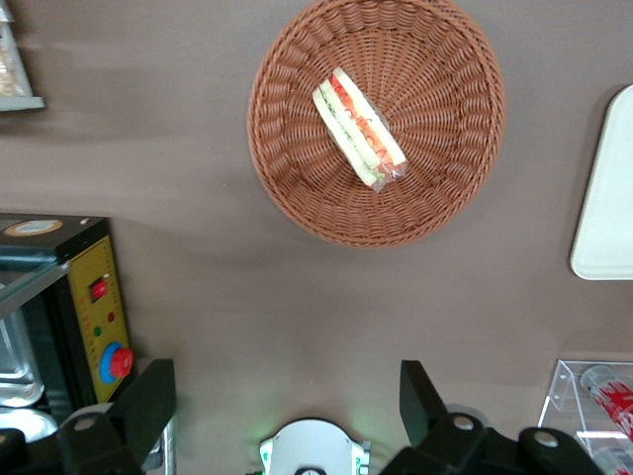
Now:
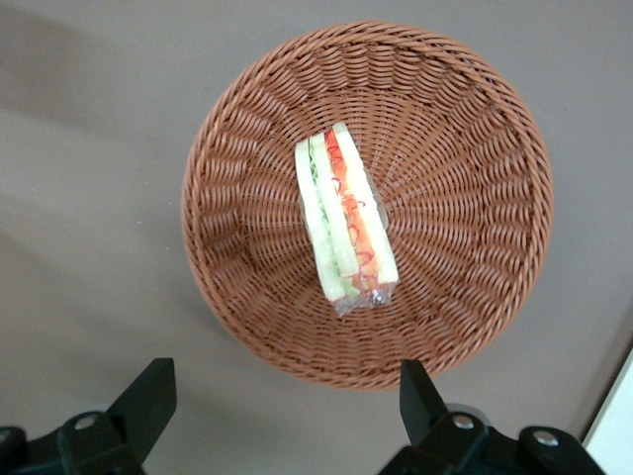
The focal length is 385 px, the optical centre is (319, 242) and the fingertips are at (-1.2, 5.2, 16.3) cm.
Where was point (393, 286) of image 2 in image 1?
[405, 165]
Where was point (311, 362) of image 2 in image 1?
[369, 235]
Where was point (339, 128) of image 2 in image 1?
[338, 72]
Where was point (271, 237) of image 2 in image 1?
[315, 163]
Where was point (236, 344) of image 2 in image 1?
[318, 240]
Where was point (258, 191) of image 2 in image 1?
[297, 135]
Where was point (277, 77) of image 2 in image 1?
[286, 52]
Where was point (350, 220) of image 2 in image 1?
[365, 133]
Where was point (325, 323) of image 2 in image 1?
[371, 208]
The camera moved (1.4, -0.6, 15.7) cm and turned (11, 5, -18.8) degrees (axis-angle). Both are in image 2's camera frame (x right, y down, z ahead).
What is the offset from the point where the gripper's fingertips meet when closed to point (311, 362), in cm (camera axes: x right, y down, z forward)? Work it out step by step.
Match in image 1: (369, 235)
Lens distortion: small
With the camera's turn undone = (369, 235) rotated by (-11, -5, 18.8) degrees = (324, 319)
Shift in y = 319 - 362 = -43 px
Pixels from centre = 319 - 242 = 77 px
Depth = (focal length · move down - pixels from centre · move ahead) / shift = (385 · (-0.6) - 77 · 15.7) / (-43) = (-231 - 1208.9) / (-43) = -1439.9 / (-43) = 33.5 cm
Right of the camera = (x - centre x) · depth / focal length = (311 - 319) · 33.5 / 385 = -0.7 cm
Down from the camera = (y - centre y) · depth / focal length = (362 - 242) · 33.5 / 385 = 10.4 cm
From the fingertips = (right, down, depth) - fingertips = (-0.7, 10.4, 33.5) - (-1.2, 5.2, 16.3) = (0.5, 5.2, 17.2) cm
Between the fingers? no
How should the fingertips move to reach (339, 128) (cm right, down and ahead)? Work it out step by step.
Match in image 1: (338, 72)
Lens distortion: small
With the camera's turn undone = (338, 72) rotated by (-11, -5, 18.8) degrees = (343, 163)
Shift in y = 163 - 128 = 35 px
Pixels from centre = 163 - 242 = -79 px
Depth = (focal length · move down - pixels from centre · move ahead) / shift = (385 · (-0.6) - (-79) · 15.7) / 35 = (-231 - (-1240.3)) / 35 = 1009.3 / 35 = 28.8 cm
Right of the camera = (x - centre x) · depth / focal length = (339 - 319) · 28.8 / 385 = 1.5 cm
Down from the camera = (y - centre y) · depth / focal length = (128 - 242) · 28.8 / 385 = -8.5 cm
From the fingertips = (right, down, depth) - fingertips = (1.5, -8.5, 28.8) - (-1.2, 5.2, 16.3) = (2.7, -13.7, 12.5) cm
Between the fingers? no
